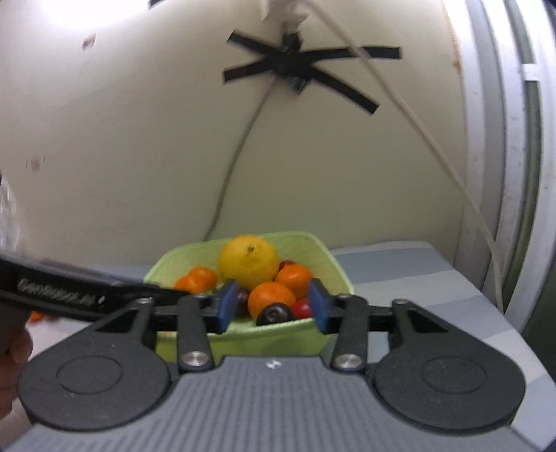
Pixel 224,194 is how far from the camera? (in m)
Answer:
0.343 metres.
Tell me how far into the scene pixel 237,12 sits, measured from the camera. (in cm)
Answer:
25.3 centimetres.
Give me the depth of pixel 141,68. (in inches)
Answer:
11.1 inches.
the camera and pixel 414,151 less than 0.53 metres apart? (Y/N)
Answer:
Y.
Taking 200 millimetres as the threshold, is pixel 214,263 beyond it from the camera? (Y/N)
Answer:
Y.
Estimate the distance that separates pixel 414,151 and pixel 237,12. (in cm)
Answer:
30.3 centimetres.
